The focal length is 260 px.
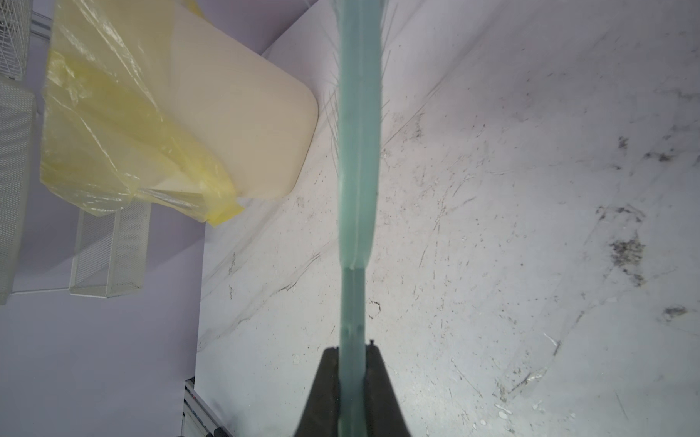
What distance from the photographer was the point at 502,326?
0.21 m

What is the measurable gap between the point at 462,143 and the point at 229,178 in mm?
279

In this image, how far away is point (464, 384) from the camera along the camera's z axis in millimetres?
229

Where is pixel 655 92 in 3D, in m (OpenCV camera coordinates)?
(0.195, -0.076, 0.165)

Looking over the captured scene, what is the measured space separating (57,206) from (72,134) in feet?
1.47

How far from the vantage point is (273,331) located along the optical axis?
0.43m

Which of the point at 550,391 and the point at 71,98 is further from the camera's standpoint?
the point at 71,98

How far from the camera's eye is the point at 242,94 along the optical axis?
0.30m

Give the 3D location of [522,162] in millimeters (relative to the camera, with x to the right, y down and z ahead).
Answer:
(141, -43, 212)

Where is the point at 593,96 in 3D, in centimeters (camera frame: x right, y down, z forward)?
(17.4, -8.2, 18.5)

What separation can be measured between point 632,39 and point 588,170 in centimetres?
8.5

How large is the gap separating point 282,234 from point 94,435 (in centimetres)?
60.8

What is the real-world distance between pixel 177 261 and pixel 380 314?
2.007 ft

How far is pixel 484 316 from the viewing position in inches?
8.78

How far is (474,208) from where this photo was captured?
23.4 cm

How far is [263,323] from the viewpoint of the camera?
452 millimetres

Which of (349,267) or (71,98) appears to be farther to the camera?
(71,98)

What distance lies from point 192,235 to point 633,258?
799mm

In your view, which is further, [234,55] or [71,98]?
[234,55]

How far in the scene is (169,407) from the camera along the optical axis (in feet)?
2.16

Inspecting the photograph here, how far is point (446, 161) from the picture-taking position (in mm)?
254

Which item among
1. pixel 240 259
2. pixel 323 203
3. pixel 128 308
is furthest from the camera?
pixel 128 308

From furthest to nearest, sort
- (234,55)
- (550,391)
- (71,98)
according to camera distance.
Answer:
(234,55) → (71,98) → (550,391)
